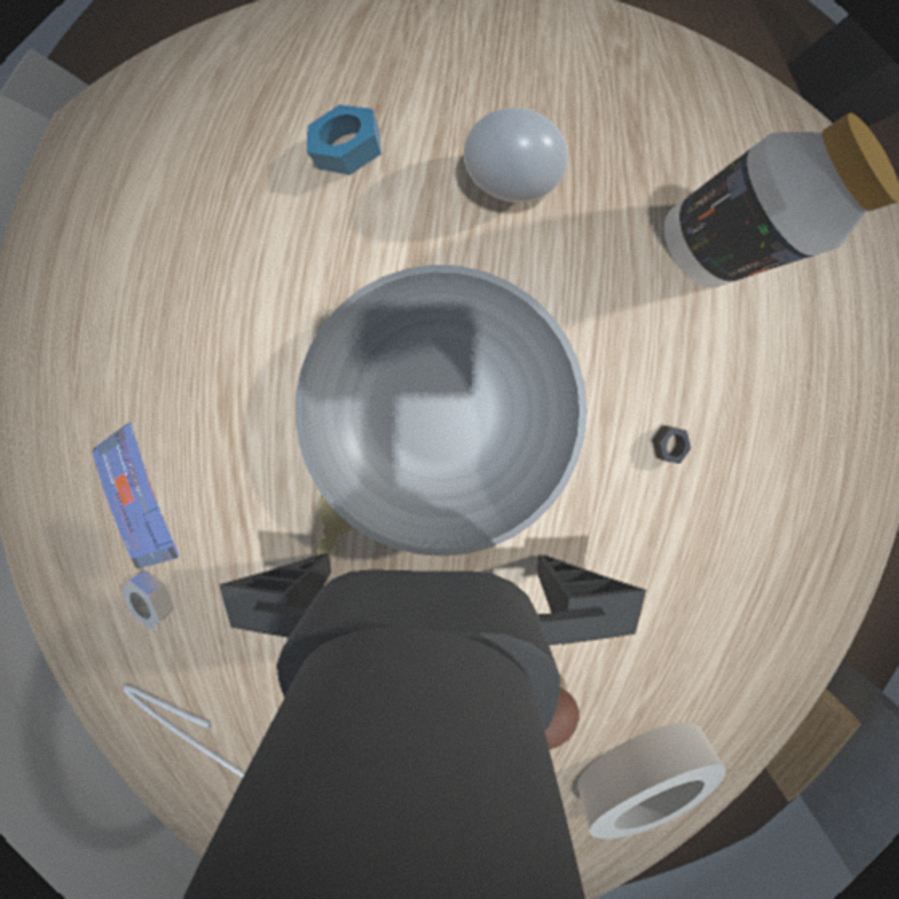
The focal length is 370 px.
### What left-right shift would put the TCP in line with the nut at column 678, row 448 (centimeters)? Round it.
Probably 12 centimeters right.

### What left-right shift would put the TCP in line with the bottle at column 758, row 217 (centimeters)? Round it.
Probably 12 centimeters right.

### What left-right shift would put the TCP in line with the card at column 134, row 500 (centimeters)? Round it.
Probably 19 centimeters left.

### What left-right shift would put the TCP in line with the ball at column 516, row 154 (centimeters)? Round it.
Probably 3 centimeters right.

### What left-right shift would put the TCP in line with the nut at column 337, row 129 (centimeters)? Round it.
Probably 5 centimeters left.

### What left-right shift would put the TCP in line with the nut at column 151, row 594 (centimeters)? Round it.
Probably 17 centimeters left.

